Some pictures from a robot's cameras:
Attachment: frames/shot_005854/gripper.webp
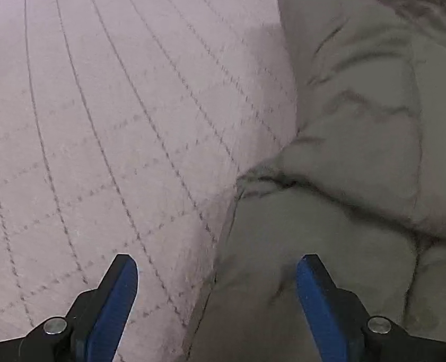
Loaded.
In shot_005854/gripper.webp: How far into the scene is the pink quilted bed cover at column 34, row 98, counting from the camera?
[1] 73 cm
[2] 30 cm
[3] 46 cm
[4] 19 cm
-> 4
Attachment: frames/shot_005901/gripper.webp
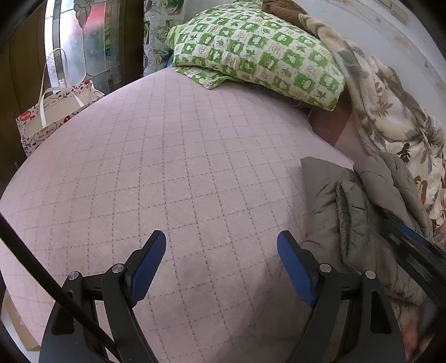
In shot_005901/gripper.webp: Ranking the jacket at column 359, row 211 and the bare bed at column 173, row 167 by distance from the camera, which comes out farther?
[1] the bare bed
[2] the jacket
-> 1
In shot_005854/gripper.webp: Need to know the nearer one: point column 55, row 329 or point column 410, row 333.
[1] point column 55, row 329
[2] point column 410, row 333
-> 1
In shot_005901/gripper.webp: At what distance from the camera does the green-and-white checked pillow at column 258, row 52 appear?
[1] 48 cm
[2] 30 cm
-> 2
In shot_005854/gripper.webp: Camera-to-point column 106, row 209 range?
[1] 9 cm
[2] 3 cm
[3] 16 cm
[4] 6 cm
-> 3
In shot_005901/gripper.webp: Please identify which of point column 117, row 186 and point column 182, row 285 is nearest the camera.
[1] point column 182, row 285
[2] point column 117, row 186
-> 1
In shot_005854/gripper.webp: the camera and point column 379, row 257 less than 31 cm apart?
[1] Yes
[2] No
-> 1
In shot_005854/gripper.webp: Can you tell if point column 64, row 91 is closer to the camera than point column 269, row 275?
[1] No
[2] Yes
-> 1
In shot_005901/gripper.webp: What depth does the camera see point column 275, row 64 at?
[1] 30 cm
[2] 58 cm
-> 1
